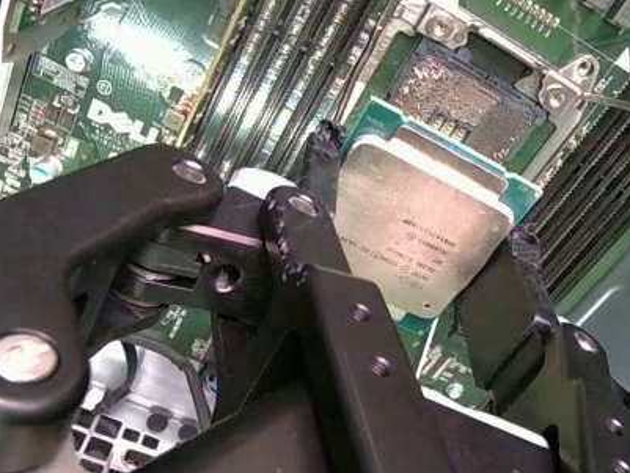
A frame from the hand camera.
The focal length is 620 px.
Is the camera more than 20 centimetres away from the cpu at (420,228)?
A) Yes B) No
B) No
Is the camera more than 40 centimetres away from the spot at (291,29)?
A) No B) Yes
A) No
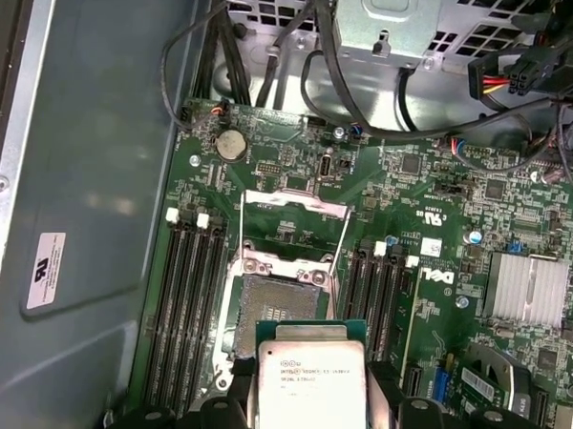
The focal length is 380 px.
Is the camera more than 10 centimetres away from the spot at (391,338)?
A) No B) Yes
B) Yes
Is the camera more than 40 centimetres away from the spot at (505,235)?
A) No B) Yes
A) No
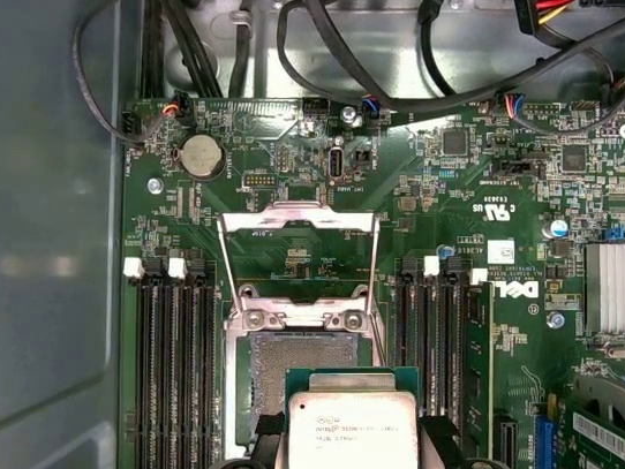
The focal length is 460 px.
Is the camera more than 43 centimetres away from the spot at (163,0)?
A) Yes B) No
B) No
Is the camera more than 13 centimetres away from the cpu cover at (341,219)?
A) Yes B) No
A) Yes
